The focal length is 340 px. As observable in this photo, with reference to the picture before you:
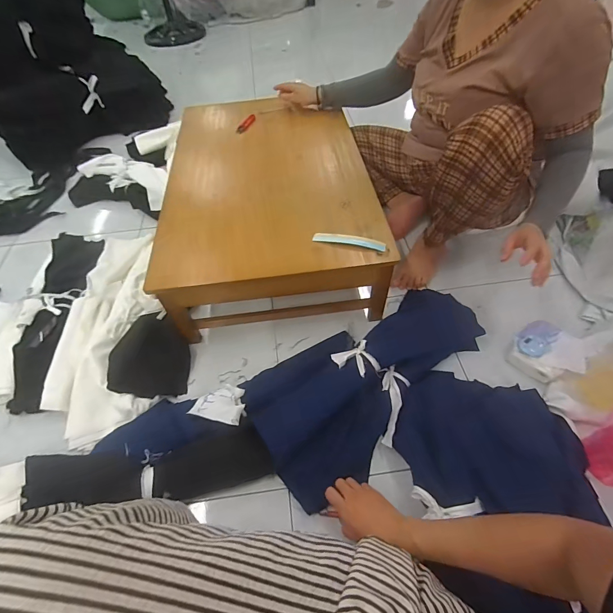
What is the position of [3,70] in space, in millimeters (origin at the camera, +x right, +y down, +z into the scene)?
(-1292, -1004, 1460)

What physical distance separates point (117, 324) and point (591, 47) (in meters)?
1.059

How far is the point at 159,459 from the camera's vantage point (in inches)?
24.56

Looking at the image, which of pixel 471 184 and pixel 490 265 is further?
pixel 490 265

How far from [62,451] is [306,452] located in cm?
48.8

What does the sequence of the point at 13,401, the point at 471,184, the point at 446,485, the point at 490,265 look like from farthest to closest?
the point at 490,265 → the point at 13,401 → the point at 471,184 → the point at 446,485

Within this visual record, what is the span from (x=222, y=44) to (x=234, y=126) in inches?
56.14

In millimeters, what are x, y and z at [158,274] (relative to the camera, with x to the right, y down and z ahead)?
(-285, -62, 660)

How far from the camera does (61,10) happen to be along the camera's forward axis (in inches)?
56.07

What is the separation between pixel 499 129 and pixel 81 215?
1206 mm

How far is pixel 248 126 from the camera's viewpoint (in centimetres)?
100.1

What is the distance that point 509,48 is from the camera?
63.9 cm

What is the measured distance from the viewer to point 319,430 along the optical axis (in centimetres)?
61.6

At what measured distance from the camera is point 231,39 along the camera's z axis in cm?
203.5

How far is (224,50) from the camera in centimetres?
194.4

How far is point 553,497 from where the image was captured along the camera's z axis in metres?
0.508

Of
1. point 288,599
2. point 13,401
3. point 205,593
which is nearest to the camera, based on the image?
point 205,593

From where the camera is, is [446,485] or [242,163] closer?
[446,485]

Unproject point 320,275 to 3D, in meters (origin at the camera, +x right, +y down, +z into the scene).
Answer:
(0.028, -0.062, 0.679)

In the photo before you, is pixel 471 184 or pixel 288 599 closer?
pixel 288 599

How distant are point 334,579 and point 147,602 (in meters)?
0.206

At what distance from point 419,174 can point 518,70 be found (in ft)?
1.008

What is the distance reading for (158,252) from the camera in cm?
69.5
